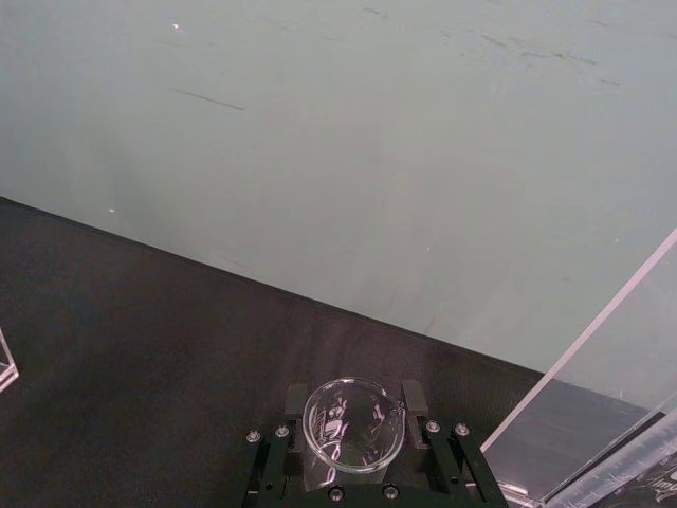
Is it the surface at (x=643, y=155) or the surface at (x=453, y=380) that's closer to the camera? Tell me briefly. Looks like the surface at (x=453, y=380).
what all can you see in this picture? there's a black gripper with a clear round container, a dark surface, a pale grey-green surface with scuff marks, and some clear panel-like pieces at the left and right edges.
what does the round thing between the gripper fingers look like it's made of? it looks like clear glass or plastic.
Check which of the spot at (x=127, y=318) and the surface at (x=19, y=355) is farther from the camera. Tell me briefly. The spot at (x=127, y=318) is deeper.
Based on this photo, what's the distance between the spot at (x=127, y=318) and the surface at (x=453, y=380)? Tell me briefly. Looks like 21.4 cm.
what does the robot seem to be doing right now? it seems to be holding a clear round container in its gripper, maybe to move it somewhere.
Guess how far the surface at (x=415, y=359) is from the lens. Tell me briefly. Looks like 28.5 cm.
